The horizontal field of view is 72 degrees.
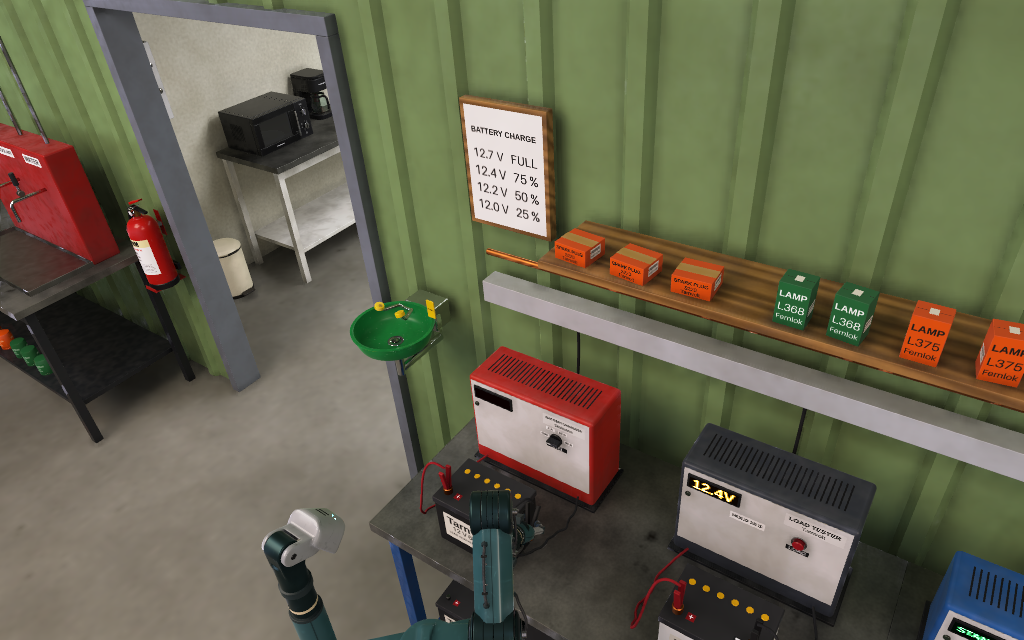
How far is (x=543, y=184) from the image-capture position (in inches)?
80.23

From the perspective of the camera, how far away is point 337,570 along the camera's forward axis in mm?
3121

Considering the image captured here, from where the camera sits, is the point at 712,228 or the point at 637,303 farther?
the point at 637,303

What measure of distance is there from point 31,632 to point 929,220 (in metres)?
3.596

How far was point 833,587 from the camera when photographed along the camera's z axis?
1762mm

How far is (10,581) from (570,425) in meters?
2.826

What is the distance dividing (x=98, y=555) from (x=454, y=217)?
2395 mm

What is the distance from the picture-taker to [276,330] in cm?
465.7

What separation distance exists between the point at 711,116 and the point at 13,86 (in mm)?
3870

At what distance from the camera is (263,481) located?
11.740 feet

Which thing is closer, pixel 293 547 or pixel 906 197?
pixel 293 547

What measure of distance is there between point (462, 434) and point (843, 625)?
128.1 cm

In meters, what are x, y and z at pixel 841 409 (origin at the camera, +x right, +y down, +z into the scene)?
(0.841, 0.229, 1.809)

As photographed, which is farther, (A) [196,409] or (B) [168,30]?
(B) [168,30]

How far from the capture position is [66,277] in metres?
3.557

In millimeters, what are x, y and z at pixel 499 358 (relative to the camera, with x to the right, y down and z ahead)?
(-40, 122, 2240)

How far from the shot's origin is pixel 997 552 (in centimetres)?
188.4

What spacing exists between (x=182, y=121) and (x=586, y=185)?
3637mm

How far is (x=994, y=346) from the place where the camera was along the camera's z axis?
135.5 cm

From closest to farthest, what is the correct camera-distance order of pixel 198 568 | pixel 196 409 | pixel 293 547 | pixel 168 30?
1. pixel 293 547
2. pixel 198 568
3. pixel 196 409
4. pixel 168 30

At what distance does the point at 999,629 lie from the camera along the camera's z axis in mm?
1546

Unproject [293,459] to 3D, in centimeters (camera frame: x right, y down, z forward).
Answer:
(-113.8, 72.7, 369.0)

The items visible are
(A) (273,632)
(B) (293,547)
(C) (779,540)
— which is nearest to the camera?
(B) (293,547)
